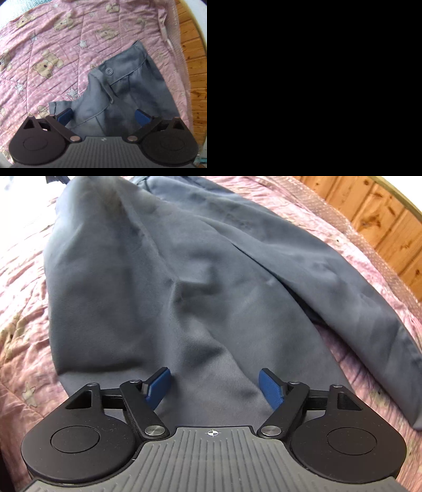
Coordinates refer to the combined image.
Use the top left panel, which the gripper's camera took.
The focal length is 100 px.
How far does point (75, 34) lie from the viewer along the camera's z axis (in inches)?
8.15

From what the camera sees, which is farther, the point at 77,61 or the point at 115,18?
the point at 115,18

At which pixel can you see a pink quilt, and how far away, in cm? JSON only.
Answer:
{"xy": [52, 38], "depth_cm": 18.1}

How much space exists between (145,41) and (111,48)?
0.555 feet

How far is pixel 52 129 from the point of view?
70 millimetres

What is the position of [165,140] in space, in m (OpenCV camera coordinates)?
(0.043, 0.038, 0.049)

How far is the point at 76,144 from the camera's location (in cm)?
5.2

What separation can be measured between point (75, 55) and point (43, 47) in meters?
0.081

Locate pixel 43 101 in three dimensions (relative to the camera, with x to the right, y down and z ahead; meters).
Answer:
(-0.126, 0.032, 0.169)

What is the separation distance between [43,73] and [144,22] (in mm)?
396

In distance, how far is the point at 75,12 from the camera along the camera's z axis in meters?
0.202

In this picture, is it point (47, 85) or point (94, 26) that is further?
point (94, 26)

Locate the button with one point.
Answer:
[109, 71]

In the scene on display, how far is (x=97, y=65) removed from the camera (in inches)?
9.01

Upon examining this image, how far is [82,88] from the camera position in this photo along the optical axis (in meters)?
0.210

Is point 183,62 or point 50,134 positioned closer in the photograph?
point 50,134

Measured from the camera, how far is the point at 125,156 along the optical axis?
1.66 inches

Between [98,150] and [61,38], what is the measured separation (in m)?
0.232

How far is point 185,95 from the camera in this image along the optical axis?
0.428m
